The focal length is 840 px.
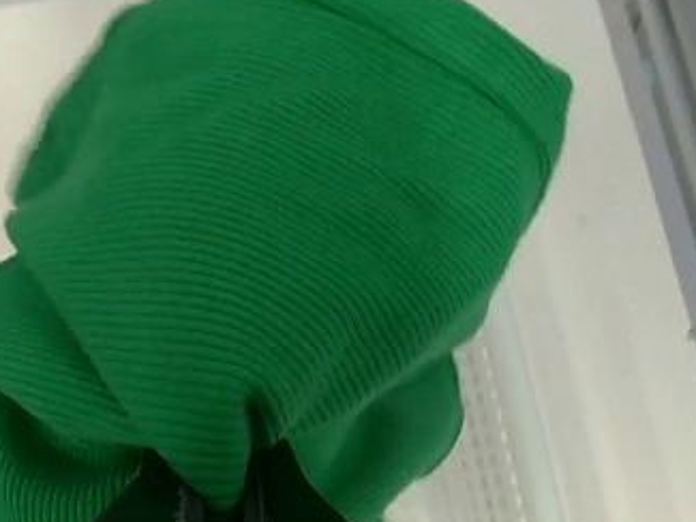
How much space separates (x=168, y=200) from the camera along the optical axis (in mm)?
120

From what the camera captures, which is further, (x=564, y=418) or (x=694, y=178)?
(x=694, y=178)

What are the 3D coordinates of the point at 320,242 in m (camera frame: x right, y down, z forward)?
(-0.004, -0.003, 0.124)

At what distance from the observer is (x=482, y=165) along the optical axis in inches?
5.75

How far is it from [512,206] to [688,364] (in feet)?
1.403

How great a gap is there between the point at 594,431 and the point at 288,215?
17.05 inches

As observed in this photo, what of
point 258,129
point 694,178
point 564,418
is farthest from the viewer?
point 694,178

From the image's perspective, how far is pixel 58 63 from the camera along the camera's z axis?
21.48 inches

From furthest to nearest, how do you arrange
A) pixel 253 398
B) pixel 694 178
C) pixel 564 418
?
1. pixel 694 178
2. pixel 564 418
3. pixel 253 398

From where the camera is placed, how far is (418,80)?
149mm

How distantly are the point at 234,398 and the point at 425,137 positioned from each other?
5.9 cm

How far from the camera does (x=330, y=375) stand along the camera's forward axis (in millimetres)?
120

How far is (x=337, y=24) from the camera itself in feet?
0.498

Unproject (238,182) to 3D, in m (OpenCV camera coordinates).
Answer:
(-0.016, -0.011, 0.124)

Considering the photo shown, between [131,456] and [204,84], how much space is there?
0.200ft

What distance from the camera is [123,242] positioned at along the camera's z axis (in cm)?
11.7

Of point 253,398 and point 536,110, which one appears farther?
point 536,110

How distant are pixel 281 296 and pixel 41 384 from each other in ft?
0.120

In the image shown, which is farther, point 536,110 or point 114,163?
point 536,110

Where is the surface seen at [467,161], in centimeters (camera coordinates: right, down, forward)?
(1.9, -1.6, 14.5)

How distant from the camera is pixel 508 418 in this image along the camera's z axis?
1.643ft

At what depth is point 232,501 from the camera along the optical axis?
0.099 m
